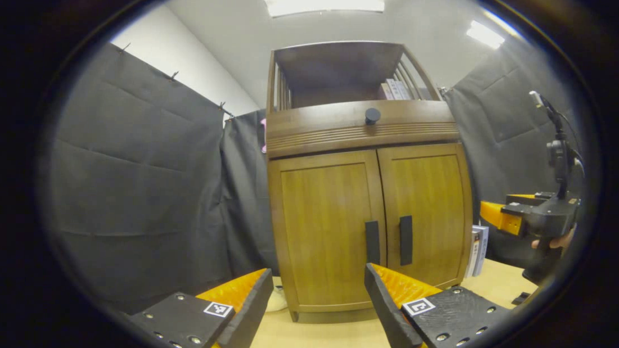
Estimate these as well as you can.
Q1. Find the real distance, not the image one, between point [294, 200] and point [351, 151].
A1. 17.2 centimeters

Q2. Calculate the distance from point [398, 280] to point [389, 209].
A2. 28.6 centimeters

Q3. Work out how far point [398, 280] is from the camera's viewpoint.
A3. 9.1 centimeters

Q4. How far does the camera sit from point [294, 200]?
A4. 37.8 centimeters

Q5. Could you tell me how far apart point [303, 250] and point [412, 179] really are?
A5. 30.2 centimeters

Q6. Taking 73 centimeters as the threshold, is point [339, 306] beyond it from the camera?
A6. No

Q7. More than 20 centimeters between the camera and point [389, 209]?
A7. Yes

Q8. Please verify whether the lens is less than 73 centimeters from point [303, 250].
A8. Yes

